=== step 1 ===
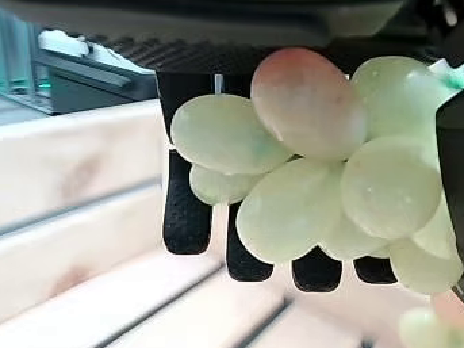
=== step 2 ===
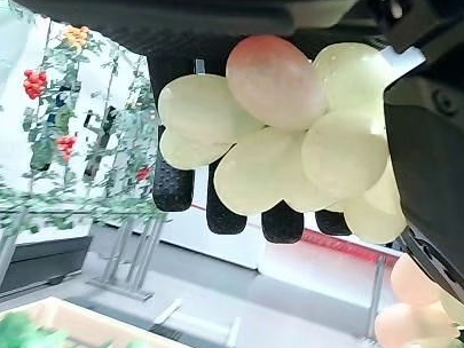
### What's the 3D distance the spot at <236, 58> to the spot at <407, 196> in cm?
4.9 cm.

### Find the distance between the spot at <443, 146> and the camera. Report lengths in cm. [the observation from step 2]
6.2 cm.

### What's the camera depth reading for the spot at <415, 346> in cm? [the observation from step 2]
12.9 cm.

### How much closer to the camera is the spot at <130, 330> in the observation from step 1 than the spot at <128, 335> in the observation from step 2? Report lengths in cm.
51.2 cm.

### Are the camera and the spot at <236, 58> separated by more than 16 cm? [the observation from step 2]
No.

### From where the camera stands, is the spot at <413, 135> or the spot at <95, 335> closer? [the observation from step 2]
The spot at <413, 135>.

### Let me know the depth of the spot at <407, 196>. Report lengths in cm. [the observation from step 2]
7.5 cm.

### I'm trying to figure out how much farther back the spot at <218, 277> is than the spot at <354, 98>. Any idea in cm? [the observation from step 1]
23.2 cm.

